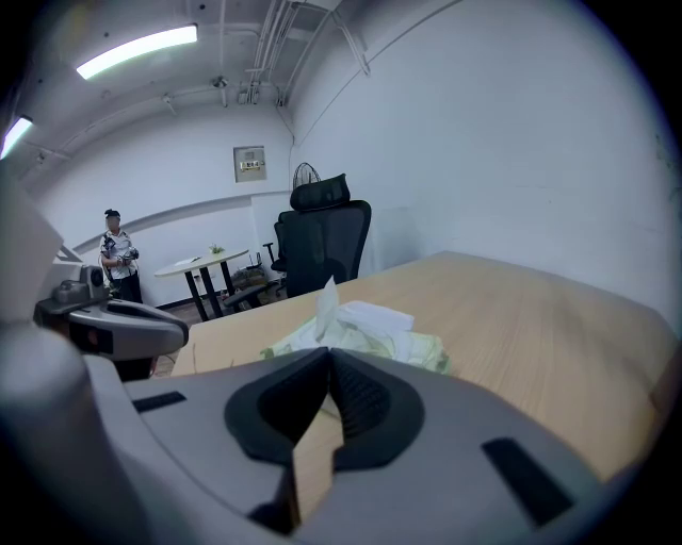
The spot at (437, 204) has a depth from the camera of 68.6 centimeters.
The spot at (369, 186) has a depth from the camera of 105.7 centimeters.
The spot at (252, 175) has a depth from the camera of 197.4 centimeters.
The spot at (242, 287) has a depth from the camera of 209.6 centimeters.
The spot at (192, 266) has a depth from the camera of 107.4 centimeters.
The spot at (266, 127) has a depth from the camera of 183.1 centimeters.
